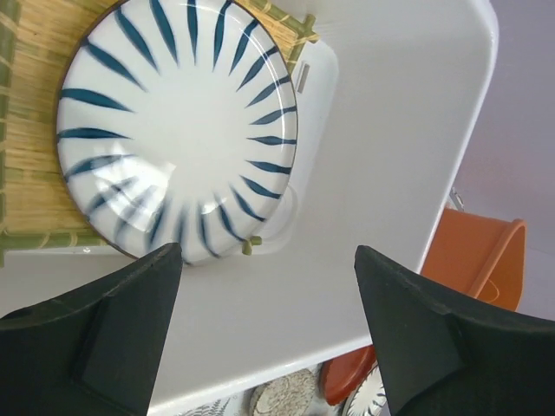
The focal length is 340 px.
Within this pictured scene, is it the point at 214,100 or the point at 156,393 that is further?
the point at 214,100

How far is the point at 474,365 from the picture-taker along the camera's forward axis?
6.3 cm

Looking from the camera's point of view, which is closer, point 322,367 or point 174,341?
point 174,341

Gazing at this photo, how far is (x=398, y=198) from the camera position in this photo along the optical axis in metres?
0.320

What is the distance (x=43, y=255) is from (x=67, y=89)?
0.106m

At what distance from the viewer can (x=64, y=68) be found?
19.5cm

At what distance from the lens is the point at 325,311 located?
29.2 centimetres

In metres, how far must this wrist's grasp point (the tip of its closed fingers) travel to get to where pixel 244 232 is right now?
0.165

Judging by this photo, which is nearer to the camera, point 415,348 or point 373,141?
point 415,348

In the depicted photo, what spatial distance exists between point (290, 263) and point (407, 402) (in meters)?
0.274

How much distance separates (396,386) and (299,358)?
0.442 feet

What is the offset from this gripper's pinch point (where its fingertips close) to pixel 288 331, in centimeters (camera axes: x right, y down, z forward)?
(1.4, 7.0, 10.0)

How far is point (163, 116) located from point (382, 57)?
0.217m

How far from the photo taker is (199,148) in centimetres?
27.1

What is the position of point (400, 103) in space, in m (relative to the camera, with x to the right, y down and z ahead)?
(0.125, -0.104, 0.326)

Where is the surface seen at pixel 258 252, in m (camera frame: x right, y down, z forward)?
(-0.013, 0.045, 0.371)

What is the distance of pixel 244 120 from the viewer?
289mm

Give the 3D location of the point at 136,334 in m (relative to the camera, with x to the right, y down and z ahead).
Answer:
(-0.040, 0.037, 0.102)

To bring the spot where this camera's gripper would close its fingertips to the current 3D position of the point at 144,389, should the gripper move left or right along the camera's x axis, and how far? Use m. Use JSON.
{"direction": "left", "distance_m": 0.039}

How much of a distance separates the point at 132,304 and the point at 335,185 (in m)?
0.296

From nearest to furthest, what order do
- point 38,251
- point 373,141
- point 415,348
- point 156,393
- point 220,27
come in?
point 415,348
point 156,393
point 38,251
point 220,27
point 373,141

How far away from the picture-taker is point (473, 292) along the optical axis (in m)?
0.477

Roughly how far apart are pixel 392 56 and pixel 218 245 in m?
0.240

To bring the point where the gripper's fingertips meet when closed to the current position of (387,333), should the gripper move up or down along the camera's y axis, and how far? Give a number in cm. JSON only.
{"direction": "down", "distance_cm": 2.1}

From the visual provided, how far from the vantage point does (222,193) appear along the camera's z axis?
292 mm

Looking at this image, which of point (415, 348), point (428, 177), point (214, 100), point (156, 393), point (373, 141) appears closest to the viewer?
point (415, 348)

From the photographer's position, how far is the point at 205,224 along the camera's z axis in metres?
0.289
